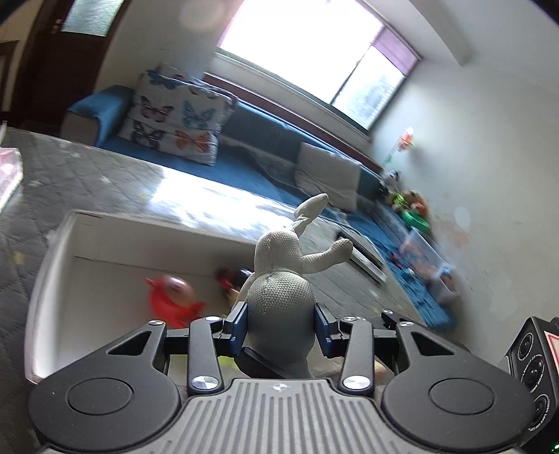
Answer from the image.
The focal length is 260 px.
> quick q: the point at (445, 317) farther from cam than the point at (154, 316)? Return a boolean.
true
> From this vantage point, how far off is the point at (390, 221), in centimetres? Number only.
215
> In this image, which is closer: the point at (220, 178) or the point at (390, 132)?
point at (220, 178)
